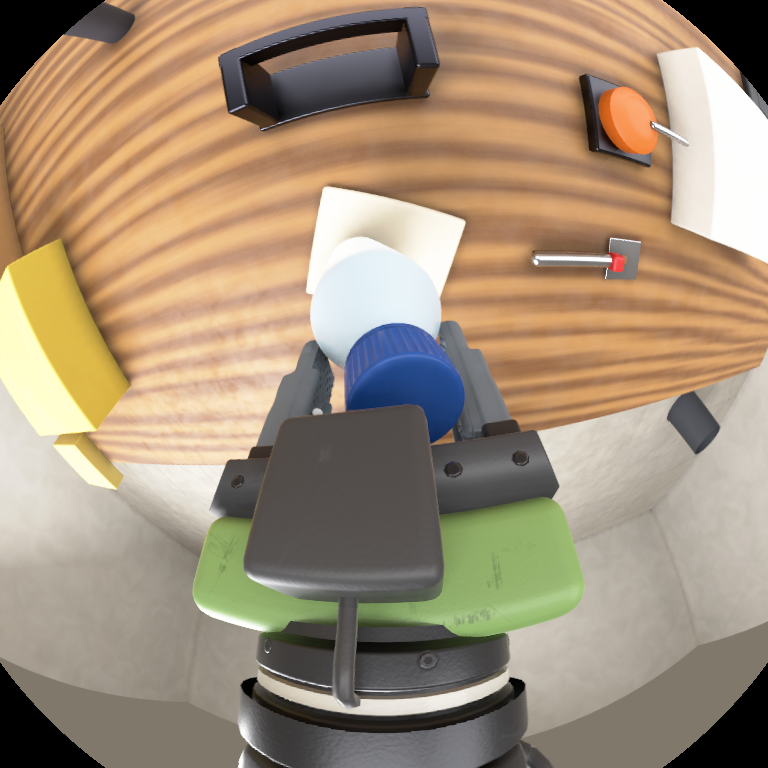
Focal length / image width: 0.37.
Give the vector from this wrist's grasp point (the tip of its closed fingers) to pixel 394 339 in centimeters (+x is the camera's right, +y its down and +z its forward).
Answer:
(0.3, 0.7, -8.4)

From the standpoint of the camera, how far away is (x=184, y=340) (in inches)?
14.24

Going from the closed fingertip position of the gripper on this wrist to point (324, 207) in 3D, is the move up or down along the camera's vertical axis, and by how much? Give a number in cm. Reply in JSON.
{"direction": "up", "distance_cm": 17.0}

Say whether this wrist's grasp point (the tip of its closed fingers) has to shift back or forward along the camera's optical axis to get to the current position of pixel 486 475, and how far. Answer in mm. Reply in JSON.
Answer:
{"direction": "back", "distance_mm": 93}

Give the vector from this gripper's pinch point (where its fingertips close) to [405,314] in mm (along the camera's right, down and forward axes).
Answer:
(8, -6, -61)

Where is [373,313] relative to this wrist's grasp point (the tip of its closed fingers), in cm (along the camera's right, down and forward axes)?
(-0.3, -0.6, -6.2)

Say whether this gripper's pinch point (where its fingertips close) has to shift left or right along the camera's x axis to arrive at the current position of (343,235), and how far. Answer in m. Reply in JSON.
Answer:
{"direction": "left", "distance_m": 0.044}

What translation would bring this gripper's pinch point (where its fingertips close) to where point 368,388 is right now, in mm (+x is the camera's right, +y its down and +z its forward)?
(-3, 19, -89)

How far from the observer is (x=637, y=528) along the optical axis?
123.85 inches

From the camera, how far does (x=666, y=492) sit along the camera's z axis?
9.648ft

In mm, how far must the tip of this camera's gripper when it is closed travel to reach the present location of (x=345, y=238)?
194

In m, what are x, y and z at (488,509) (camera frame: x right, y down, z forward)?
(0.024, 0.029, 0.058)

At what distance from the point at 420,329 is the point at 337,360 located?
0.150 ft

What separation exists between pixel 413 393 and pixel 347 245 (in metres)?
0.16

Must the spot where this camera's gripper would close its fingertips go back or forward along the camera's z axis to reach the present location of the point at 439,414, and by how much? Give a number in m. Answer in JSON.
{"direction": "back", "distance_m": 0.082}

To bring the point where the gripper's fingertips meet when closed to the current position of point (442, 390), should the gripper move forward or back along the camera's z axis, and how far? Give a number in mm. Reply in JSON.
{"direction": "back", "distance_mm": 86}

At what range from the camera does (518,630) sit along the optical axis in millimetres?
2641

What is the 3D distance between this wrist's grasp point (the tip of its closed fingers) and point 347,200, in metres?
0.20

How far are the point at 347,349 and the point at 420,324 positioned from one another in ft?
0.09

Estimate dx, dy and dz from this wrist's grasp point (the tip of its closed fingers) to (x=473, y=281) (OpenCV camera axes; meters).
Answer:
(0.110, -0.107, 0.165)
